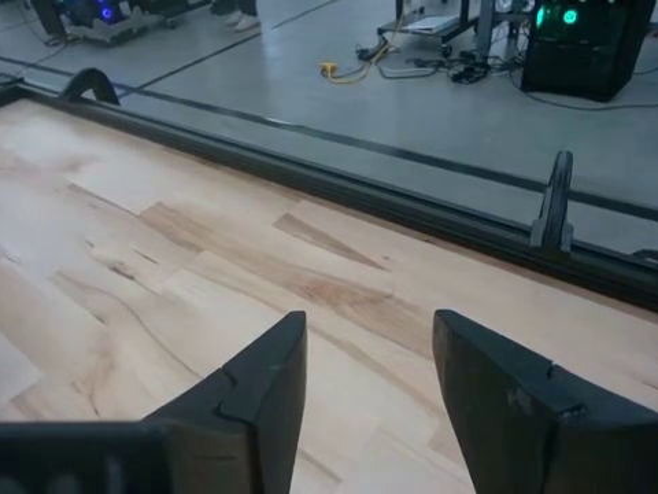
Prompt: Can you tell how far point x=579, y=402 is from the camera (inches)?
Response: I'd say 2.4 inches.

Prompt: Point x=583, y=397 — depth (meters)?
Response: 0.063 meters.

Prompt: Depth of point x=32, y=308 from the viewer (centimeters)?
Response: About 31.3 centimeters from the camera.

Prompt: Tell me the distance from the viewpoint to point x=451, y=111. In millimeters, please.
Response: 2381 millimeters, roughly.

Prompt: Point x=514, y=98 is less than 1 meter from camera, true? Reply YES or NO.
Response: NO

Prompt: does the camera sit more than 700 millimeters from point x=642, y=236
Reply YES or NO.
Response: YES

